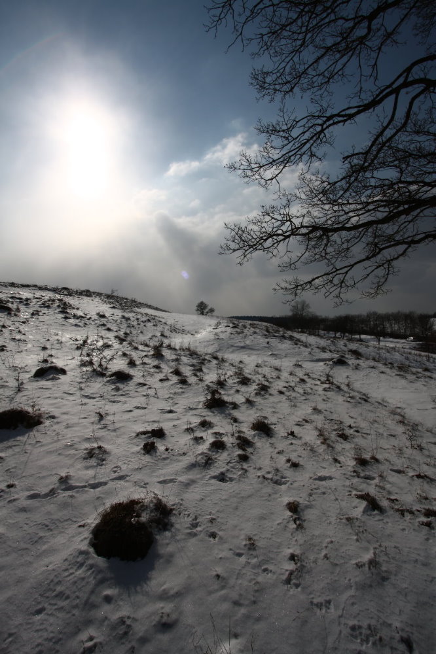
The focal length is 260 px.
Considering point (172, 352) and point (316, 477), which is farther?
point (172, 352)

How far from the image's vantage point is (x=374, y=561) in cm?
282

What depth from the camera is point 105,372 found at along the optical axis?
23.7ft

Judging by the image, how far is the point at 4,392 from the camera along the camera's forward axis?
5438 mm

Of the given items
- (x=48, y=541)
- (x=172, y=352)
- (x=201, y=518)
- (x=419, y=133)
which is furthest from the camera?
(x=172, y=352)

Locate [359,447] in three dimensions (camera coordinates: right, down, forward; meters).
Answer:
(2.75, 2.34, 5.12)

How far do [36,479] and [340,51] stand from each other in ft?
24.7

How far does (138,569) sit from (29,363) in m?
6.61

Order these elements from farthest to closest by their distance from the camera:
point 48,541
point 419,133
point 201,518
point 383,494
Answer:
point 419,133 > point 383,494 > point 201,518 > point 48,541

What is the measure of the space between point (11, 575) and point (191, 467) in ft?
7.17

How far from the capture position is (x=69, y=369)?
7.25 metres

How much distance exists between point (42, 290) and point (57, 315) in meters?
10.2

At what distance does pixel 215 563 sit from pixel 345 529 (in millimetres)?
1669

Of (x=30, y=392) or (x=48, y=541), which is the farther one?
(x=30, y=392)

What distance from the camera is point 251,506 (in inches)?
135

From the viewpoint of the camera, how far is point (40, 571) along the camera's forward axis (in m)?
2.39

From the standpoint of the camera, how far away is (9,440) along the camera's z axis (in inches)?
161

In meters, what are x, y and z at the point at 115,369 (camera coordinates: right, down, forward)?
(-2.97, 1.22, 7.65)

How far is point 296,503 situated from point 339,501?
2.15 feet

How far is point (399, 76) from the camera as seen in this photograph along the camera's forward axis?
13.2 ft

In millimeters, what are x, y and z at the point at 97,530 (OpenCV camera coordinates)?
(-1252, 2114, 2740)

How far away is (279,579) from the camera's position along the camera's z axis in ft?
8.42

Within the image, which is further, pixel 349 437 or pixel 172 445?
pixel 349 437
